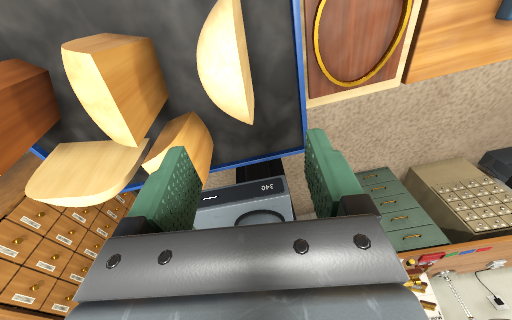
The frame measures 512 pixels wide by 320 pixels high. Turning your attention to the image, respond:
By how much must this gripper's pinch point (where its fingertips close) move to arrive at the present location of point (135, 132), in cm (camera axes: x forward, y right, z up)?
(7.4, -12.2, 2.9)

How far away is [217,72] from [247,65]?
81 millimetres

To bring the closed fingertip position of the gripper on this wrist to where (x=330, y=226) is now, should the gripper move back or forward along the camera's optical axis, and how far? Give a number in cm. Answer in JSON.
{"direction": "back", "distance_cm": 6.9}

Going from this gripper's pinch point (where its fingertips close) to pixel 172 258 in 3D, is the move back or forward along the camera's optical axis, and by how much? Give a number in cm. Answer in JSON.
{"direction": "back", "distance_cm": 6.9}

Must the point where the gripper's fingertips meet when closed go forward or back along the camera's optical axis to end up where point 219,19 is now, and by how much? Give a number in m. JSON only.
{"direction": "forward", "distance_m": 0.024}

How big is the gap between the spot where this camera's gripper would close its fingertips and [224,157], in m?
0.253

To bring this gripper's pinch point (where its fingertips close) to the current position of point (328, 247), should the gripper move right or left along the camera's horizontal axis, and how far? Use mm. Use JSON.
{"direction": "right", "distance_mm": 27}

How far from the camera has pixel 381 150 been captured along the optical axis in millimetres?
1709

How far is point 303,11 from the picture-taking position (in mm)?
365

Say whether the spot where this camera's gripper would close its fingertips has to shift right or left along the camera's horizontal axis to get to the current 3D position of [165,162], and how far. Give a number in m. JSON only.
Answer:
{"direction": "left", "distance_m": 0.046}

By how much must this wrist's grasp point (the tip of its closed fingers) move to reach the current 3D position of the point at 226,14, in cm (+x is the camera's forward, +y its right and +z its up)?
(2.0, -1.8, 11.3)

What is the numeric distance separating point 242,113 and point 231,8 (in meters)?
0.083

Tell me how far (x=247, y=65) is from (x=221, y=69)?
8.2 centimetres

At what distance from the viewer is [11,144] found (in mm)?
227

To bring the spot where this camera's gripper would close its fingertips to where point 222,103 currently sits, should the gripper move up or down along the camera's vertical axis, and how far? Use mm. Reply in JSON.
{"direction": "up", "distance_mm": 55}

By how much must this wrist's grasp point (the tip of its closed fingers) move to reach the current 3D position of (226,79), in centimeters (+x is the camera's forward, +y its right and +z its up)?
(3.9, -2.1, 7.0)

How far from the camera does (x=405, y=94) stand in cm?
136.9

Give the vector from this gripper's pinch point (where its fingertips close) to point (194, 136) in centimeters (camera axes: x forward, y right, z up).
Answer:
(15.1, -8.4, 3.4)

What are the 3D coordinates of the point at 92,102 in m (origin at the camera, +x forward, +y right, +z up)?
(0.174, -0.146, 0.051)

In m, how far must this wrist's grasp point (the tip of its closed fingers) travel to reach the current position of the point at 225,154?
0.248
